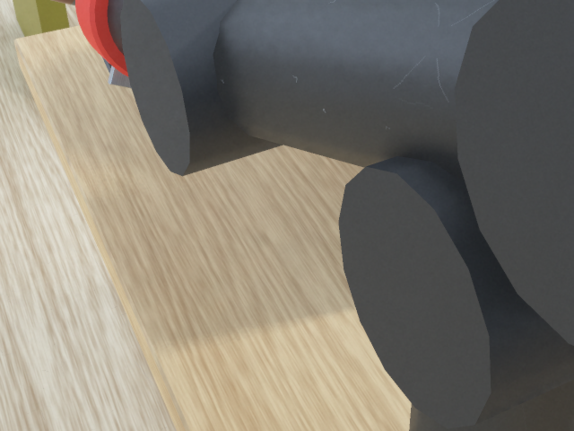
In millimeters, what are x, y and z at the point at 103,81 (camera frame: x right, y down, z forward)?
(-151, -110, 776)

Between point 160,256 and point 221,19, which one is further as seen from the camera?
point 160,256

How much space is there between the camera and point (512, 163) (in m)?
0.21

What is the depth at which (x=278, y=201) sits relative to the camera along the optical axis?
2.103 feet

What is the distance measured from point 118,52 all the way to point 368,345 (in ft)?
0.71

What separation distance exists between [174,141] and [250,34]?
0.07 meters

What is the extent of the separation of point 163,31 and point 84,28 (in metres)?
0.18

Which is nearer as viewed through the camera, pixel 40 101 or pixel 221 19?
pixel 221 19

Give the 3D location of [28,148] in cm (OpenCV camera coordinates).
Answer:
(-58.9, -15.2, 214.5)

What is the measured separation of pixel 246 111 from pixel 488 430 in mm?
149

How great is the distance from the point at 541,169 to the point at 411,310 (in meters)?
0.09

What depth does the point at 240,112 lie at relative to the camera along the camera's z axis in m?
0.37

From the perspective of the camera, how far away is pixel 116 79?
1.886 feet

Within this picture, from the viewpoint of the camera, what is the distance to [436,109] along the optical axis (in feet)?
0.81

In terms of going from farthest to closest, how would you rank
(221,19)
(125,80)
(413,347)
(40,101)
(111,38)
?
1. (40,101)
2. (125,80)
3. (111,38)
4. (221,19)
5. (413,347)

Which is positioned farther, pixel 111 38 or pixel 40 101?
pixel 40 101

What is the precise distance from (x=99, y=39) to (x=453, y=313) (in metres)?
0.33

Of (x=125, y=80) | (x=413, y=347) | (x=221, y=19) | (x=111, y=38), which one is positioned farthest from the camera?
(x=125, y=80)

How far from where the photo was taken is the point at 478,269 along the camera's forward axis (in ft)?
0.78

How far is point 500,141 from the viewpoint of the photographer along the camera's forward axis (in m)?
0.21

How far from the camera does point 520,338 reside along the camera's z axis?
24.4cm

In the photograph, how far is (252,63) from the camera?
34.4 cm

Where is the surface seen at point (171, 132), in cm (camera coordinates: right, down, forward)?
(-4.9, -3.6, 40.3)
